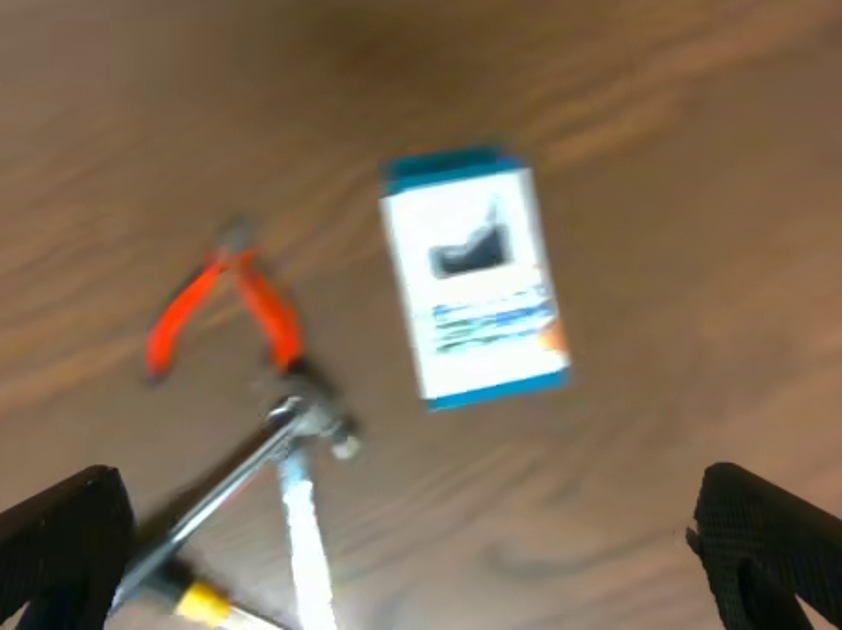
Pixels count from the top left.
Any idea how wide the blue-and-white box is in millimetres?
85 mm
Determine the length of the blue-and-white box. [millimetres]
149 mm
Please report the distance between the lens and the blue-and-white box. [millimetres]
342 mm
What's the depth to the pliers at (x=231, y=259) in millimetres?
351 mm
